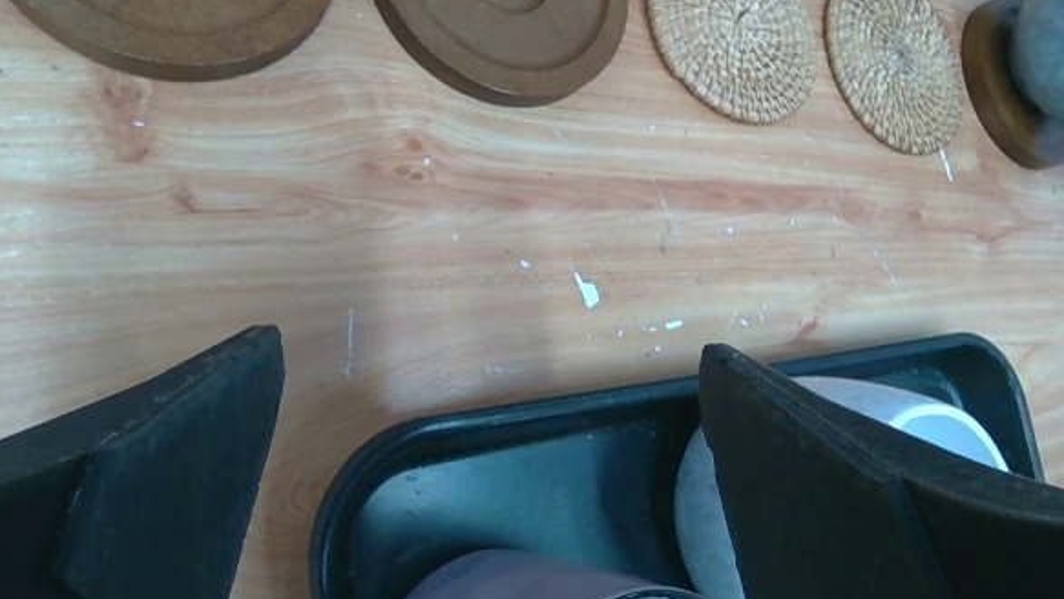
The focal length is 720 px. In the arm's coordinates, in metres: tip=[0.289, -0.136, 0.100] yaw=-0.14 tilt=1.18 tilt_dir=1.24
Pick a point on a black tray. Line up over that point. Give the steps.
Black tray: pixel (566, 477)
Going straight down, the gripper lands at: (369, 386)
Error right in the image ≈ 0.072 m
Error up in the image ≈ -0.027 m
Image right, in the arm's axes = (cos(yaw), sin(yaw)) = (cos(-0.14), sin(-0.14)) = (0.990, -0.140)
Image up, in the arm's axes = (-sin(yaw), cos(yaw)) = (0.140, 0.990)
Move = error right × image right + error up × image up = 0.072 × (0.990, -0.140) + (-0.027) × (0.140, 0.990) = (0.067, -0.037) m
New position = tip + move = (0.289, -0.136) + (0.067, -0.037) = (0.356, -0.173) m
Length of the move = √(0.067² + (-0.037)²) = 0.077 m
Lined up to begin with (within 0.02 m)? 0.077 ≥ 0.02, so no
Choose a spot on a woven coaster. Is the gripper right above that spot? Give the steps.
Woven coaster: pixel (725, 6)
Going straight down, the gripper lands at: (369, 386)
Error right in the image ≈ 0.149 m
Error up in the image ≈ 0.181 m
Image right, in the arm's axes = (cos(yaw), sin(yaw)) = (cos(-0.14), sin(-0.14)) = (0.990, -0.140)
Image up, in the arm's axes = (-sin(yaw), cos(yaw)) = (0.140, 0.990)
Move = error right × image right + error up × image up = 0.149 × (0.990, -0.140) + 0.181 × (0.140, 0.990) = (0.173, 0.158) m
New position = tip + move = (0.289, -0.136) + (0.173, 0.158) = (0.462, 0.022) m
Length of the move = √(0.173² + 0.158²) = 0.234 m
Lined up (within 0.02 m)? 0.234 ≥ 0.02, so no
